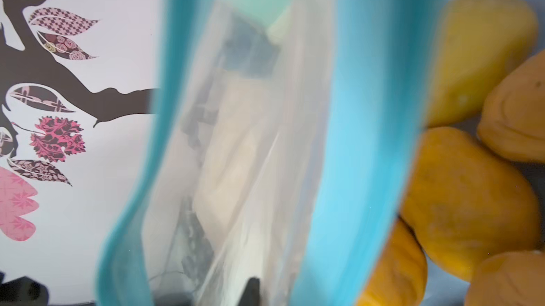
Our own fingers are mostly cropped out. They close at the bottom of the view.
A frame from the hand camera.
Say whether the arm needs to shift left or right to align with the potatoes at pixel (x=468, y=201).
right
